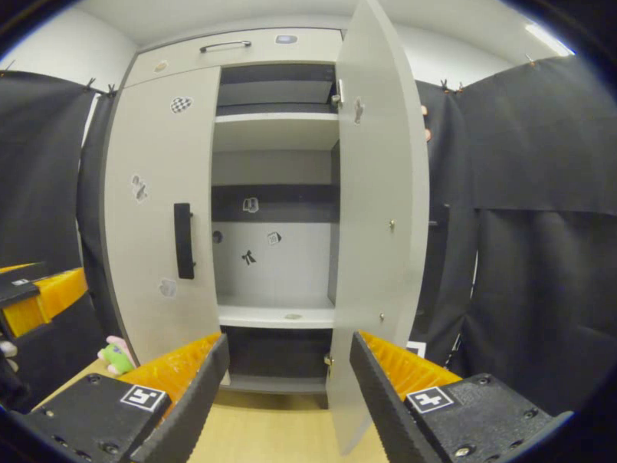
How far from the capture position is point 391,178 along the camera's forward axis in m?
0.213

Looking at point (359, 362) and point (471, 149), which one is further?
point (471, 149)

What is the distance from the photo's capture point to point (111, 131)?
357 millimetres

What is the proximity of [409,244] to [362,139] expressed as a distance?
187mm

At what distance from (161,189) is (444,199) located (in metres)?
1.041

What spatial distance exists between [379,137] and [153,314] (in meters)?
0.544

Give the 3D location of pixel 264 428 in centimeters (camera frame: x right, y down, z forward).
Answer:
(-11.0, 62.5, 47.0)

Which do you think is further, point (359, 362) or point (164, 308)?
point (164, 308)

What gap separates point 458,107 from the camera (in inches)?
36.14

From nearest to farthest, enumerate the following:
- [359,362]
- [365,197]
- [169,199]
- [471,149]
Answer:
[359,362], [365,197], [169,199], [471,149]

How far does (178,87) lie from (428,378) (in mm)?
594

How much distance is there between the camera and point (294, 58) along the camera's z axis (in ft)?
1.242

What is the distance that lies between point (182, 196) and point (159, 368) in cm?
37.5

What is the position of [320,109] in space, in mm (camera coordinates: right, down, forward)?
(45, -428, 673)

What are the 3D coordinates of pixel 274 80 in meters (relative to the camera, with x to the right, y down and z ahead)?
(-0.071, -0.410, 0.482)

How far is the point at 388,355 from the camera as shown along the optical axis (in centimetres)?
11.4

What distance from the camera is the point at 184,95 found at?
1.227ft

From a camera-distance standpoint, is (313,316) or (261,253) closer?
(313,316)

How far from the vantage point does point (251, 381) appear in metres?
0.543

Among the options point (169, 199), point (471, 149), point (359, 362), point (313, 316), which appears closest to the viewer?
point (359, 362)

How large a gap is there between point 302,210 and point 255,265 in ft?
0.807

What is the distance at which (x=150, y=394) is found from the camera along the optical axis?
0.190 feet

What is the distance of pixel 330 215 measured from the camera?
74.6cm
